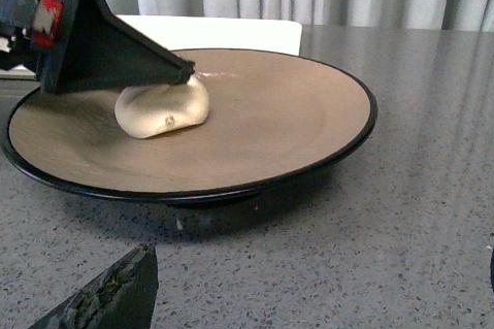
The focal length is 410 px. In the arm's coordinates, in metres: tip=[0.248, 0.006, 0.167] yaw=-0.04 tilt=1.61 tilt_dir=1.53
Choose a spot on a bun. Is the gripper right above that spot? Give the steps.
Bun: pixel (164, 109)
Going straight down, the gripper lands: below the picture
Error right in the picture: about -0.081 m
Error up in the picture: about 0.163 m
Picture right, in the arm's axes = (cos(yaw), sin(yaw)) = (cos(-0.04), sin(-0.04)) = (0.999, -0.040)
Picture up, in the arm's axes = (-sin(yaw), cos(yaw)) = (0.040, 0.999)
Move = error right * picture right + error up * picture up = -0.081 * (0.999, -0.040) + 0.163 * (0.040, 0.999) = (-0.074, 0.166) m
Target = tip + move = (0.248, 0.006) + (-0.074, 0.166) = (0.174, 0.172) m
Length of the move = sqrt((-0.074)^2 + 0.166^2) = 0.182 m
Lined up (within 0.02 m)? 0.182 >= 0.02, so no
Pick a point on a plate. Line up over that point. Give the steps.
Plate: pixel (368, 111)
Going straight down, the gripper lands: below the picture
Error right in the picture: about 0.042 m
Error up in the picture: about 0.147 m
Picture right, in the arm's axes = (cos(yaw), sin(yaw)) = (cos(-0.04), sin(-0.04)) = (0.999, -0.040)
Picture up, in the arm's axes = (-sin(yaw), cos(yaw)) = (0.040, 0.999)
Move = error right * picture right + error up * picture up = 0.042 * (0.999, -0.040) + 0.147 * (0.040, 0.999) = (0.048, 0.145) m
Target = tip + move = (0.248, 0.006) + (0.048, 0.145) = (0.296, 0.151) m
Length of the move = sqrt(0.048^2 + 0.145^2) = 0.153 m
Lined up already (within 0.02 m)? 0.153 >= 0.02, so no
